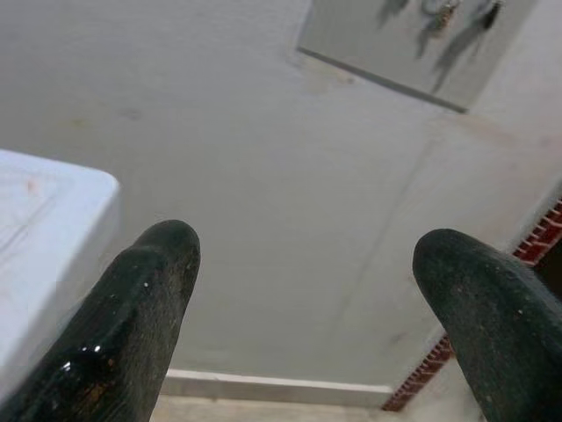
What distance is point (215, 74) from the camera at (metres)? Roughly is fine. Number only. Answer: 0.49
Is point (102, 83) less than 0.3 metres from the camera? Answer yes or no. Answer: No.
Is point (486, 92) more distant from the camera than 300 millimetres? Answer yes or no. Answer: Yes.
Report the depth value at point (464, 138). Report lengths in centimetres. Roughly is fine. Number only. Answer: 60
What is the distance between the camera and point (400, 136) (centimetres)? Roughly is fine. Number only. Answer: 58
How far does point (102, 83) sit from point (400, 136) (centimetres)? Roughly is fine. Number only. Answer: 45
